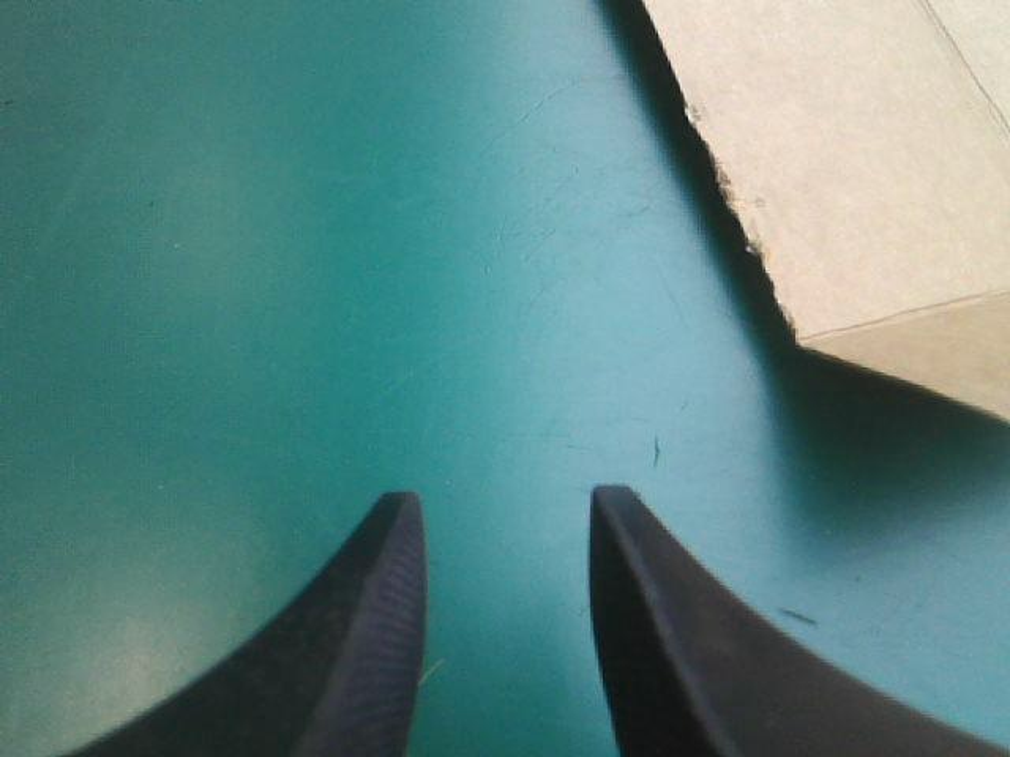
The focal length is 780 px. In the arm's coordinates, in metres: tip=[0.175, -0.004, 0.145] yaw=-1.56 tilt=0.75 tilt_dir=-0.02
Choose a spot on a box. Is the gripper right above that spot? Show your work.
Box: pixel (852, 158)
Where the gripper would land: (497, 588)
Offset right in the image ~ 0.107 m
Offset up in the image ~ 0.120 m
Image right, in the arm's axes = (cos(yaw), sin(yaw)) = (cos(-1.56), sin(-1.56)) = (0.011, -1.000)
Image up, in the arm's axes = (-sin(yaw), cos(yaw)) = (1.000, 0.011)
Move = offset right * image right + offset up * image up = 0.107 * (0.011, -1.000) + 0.120 * (1.000, 0.011) = (0.121, -0.106) m
Goal = tip + move = (0.175, -0.004) + (0.121, -0.106) = (0.296, -0.110) m
Distance to move = sqrt(0.121**2 + (-0.106)**2) = 0.161 m
Lined up (within 0.02 m)? 0.161 >= 0.02, so no
